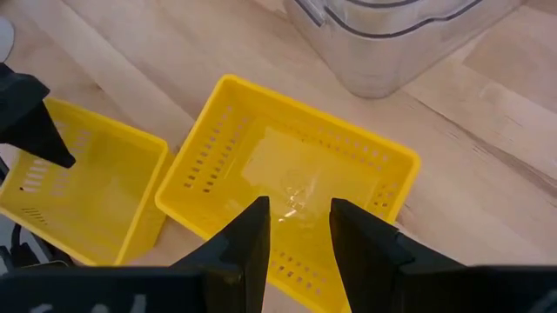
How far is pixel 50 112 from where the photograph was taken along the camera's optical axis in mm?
272

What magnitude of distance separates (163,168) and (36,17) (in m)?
0.38

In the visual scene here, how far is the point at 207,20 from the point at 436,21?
9.54 inches

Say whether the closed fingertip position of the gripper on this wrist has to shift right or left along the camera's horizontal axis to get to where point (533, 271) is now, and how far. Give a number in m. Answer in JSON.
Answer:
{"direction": "right", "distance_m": 0.022}

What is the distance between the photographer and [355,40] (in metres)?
0.16

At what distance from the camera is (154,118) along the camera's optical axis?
0.30m

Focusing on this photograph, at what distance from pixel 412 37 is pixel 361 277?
0.14 meters

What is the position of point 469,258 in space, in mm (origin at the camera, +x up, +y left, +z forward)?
(-74, -143, 207)

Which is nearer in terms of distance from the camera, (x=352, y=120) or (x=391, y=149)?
(x=391, y=149)

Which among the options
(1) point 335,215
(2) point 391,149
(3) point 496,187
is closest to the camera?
(1) point 335,215

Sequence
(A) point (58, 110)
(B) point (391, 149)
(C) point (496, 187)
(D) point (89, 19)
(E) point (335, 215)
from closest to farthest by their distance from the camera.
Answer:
(E) point (335, 215), (B) point (391, 149), (C) point (496, 187), (A) point (58, 110), (D) point (89, 19)

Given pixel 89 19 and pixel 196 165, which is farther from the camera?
pixel 89 19

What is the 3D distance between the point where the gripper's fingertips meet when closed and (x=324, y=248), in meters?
0.14

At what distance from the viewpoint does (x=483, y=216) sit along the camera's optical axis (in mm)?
210

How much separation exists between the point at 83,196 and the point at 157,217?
4.44 inches

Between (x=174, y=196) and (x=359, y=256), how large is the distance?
17.3cm

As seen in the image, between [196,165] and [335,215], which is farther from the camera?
[196,165]

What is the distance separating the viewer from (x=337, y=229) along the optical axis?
9.4cm

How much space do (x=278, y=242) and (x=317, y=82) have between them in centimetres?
15.0

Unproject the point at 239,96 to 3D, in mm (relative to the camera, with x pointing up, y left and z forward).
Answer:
(51, 30, 231)

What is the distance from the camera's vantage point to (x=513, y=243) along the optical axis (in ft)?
0.66

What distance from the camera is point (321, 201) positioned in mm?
239

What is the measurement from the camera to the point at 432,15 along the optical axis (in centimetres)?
14.7

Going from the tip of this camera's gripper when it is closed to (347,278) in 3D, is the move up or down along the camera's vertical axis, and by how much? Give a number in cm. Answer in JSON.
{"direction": "down", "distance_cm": 1.9}

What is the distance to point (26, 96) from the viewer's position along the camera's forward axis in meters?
0.19

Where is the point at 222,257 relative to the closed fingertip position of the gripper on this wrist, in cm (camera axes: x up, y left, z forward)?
(-0.3, 2.2, -4.9)

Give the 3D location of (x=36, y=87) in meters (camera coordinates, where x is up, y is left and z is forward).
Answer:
(0.050, 0.167, 0.195)
